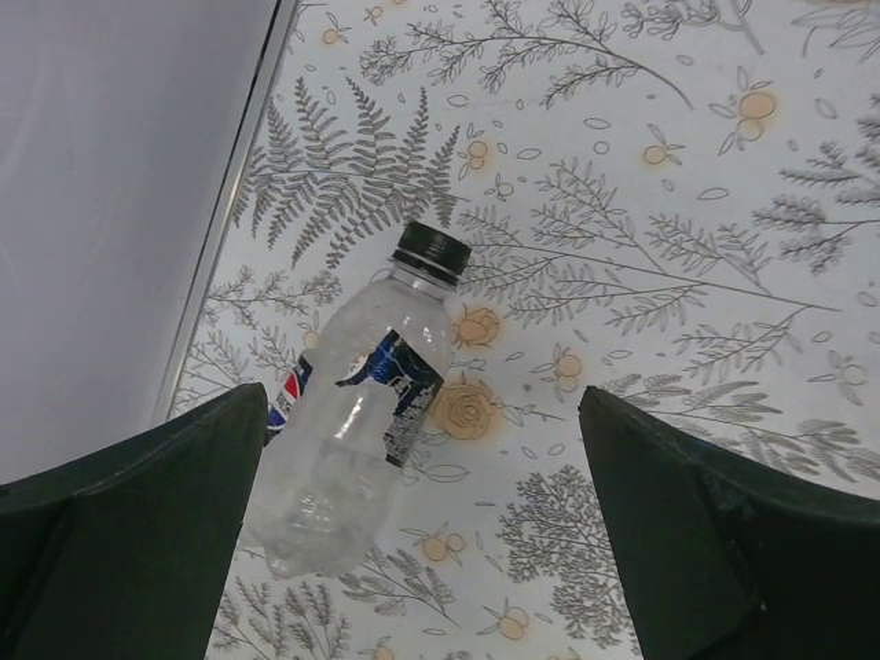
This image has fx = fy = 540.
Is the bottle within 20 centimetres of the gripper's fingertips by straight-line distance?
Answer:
yep
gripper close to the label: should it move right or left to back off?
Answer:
right
